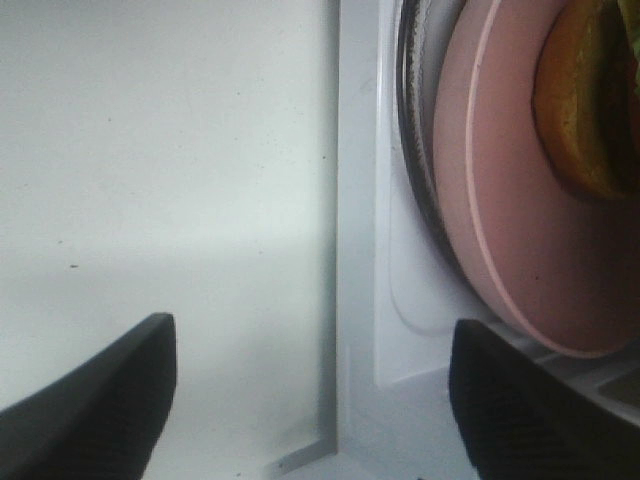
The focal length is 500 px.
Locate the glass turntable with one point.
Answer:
(415,170)

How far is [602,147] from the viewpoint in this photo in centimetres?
21.9

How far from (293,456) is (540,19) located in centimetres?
22.4

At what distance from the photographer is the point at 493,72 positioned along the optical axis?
21.1cm

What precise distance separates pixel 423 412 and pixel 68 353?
13.2 centimetres

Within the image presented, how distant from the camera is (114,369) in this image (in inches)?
3.40

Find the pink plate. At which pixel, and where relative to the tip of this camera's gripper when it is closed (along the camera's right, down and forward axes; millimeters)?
(510, 230), offset (85, -28, 105)

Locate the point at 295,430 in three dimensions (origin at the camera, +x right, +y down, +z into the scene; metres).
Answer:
(-0.011, 0.095, 0.229)

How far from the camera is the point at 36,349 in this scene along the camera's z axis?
16.6 cm

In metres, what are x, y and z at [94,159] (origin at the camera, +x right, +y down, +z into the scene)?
(-0.075, -0.021, 0.168)

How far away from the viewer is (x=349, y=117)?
20.1 centimetres

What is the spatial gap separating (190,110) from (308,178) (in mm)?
60

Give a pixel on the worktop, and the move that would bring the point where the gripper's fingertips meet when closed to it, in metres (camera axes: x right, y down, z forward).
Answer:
(151, 150), offset (-0.060, -0.057, 0.058)

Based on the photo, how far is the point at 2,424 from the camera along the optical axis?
0.229ft

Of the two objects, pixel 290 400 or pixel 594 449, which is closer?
pixel 594 449

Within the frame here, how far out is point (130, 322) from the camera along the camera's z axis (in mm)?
182

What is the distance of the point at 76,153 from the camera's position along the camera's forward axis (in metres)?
0.165

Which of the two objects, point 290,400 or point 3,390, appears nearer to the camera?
point 3,390

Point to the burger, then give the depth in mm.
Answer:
(580,111), 211 mm

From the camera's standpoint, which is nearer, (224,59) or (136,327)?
(136,327)
